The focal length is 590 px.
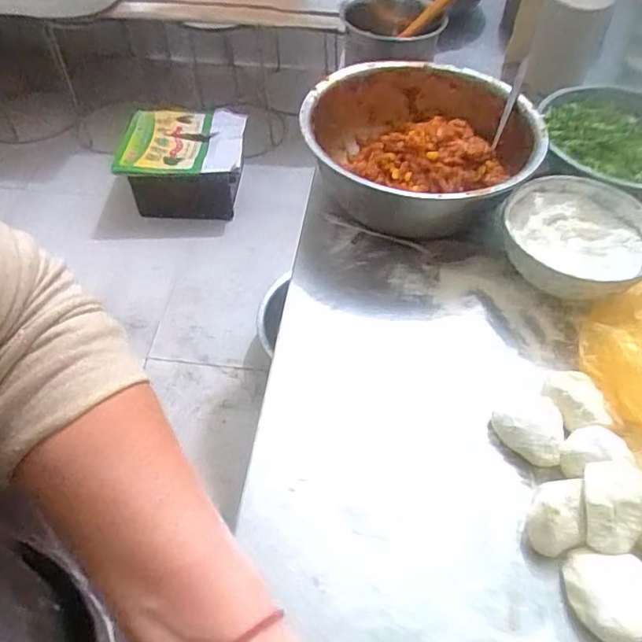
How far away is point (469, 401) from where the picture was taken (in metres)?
0.486

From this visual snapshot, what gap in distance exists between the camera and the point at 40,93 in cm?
180.9

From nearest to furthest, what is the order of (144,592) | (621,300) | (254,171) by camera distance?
(144,592), (621,300), (254,171)

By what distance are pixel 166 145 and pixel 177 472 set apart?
5.212ft

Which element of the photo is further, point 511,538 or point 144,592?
point 511,538

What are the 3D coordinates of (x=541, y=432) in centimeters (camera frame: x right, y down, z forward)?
(16.8, 8.5, 44.5)

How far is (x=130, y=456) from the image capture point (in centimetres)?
27.1

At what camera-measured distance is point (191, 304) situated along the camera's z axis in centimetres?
152.6

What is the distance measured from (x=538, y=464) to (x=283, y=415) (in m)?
0.201

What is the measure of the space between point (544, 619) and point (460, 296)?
282mm

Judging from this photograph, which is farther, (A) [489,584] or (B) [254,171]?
(B) [254,171]

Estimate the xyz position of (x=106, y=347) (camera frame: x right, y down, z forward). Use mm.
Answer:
(-109, 13, 297)

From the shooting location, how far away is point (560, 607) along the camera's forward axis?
394 millimetres

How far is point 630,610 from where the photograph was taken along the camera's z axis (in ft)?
1.220

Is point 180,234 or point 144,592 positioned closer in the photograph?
point 144,592

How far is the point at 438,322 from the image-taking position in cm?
54.8

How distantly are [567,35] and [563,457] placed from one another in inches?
24.07

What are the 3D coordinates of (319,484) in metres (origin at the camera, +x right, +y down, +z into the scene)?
(-0.001, 0.123, 0.442)

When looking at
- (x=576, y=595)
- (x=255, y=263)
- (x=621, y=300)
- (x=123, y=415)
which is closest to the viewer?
(x=123, y=415)

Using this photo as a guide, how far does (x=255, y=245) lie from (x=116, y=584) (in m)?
1.455

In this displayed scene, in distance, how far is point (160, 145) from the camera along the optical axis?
66.74 inches

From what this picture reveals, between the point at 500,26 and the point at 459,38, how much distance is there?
0.271ft

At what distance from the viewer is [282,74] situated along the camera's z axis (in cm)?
226.7
